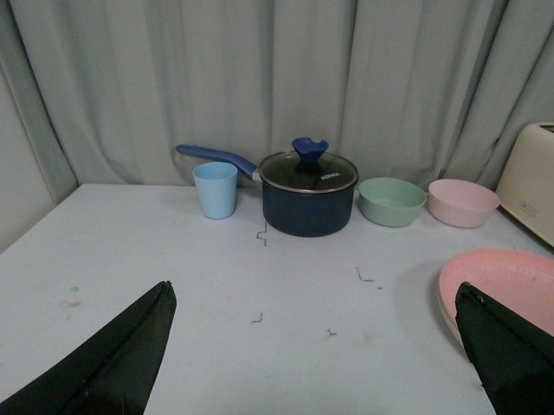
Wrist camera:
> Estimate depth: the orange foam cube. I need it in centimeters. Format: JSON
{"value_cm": null}
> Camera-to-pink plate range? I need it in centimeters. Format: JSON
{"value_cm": 46.8}
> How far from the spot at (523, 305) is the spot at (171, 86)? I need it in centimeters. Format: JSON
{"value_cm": 62.5}
